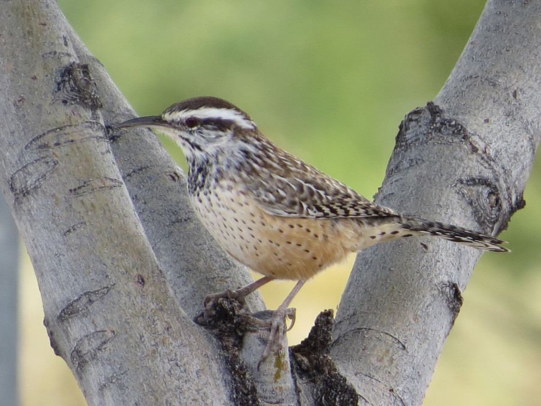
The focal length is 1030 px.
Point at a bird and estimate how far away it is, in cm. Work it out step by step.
Position in the image: (277, 202)
Opposite edges: (117, 124), (503, 251)
Apparent span = √((503 - 117)² + (251 - 124)²) = 406 px
True span ≈ 18.8 cm
Distance = focal length · true span / apparent span = 1030 · 18.8 / 406 = 47.7 cm
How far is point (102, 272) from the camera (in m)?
0.38
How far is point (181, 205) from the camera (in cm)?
46.2
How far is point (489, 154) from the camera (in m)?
0.47
